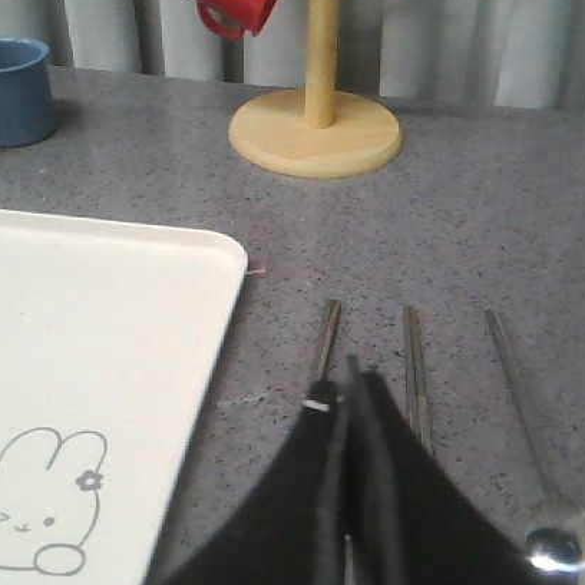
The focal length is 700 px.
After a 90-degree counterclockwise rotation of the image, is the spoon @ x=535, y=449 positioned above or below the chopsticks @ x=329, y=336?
above
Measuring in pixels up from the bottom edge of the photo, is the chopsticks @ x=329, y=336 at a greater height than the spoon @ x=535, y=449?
yes
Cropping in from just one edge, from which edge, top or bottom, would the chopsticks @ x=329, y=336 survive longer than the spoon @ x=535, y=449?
bottom
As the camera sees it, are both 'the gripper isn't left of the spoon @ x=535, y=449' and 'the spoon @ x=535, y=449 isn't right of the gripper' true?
no
